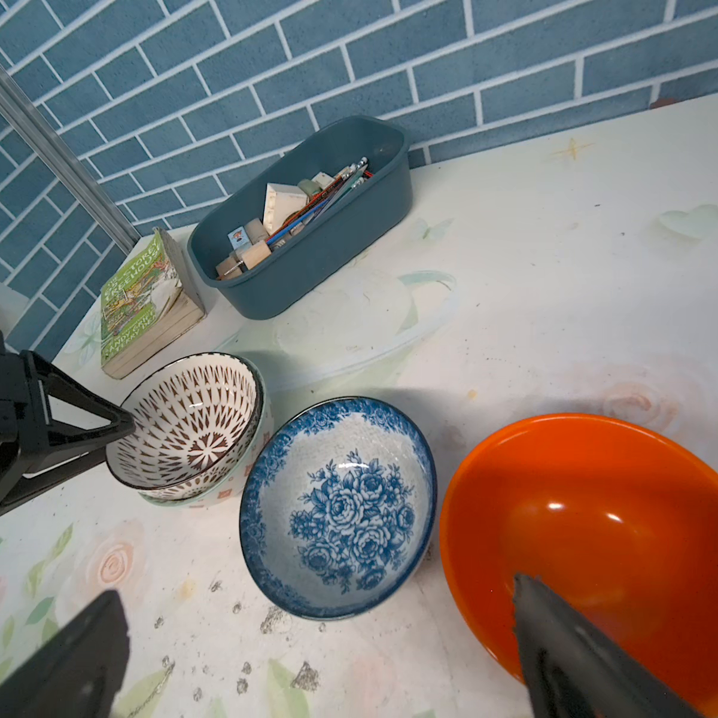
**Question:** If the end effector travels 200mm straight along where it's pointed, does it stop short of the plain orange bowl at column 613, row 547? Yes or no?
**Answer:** no

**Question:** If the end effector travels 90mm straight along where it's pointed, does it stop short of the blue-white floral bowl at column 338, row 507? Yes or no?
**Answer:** yes

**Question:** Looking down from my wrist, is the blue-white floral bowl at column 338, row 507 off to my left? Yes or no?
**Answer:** no

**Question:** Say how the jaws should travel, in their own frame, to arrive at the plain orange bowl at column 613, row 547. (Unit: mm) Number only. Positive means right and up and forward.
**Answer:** 143, -68, 76

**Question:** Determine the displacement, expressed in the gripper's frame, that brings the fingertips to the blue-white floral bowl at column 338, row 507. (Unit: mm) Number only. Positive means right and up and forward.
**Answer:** 17, -107, 140

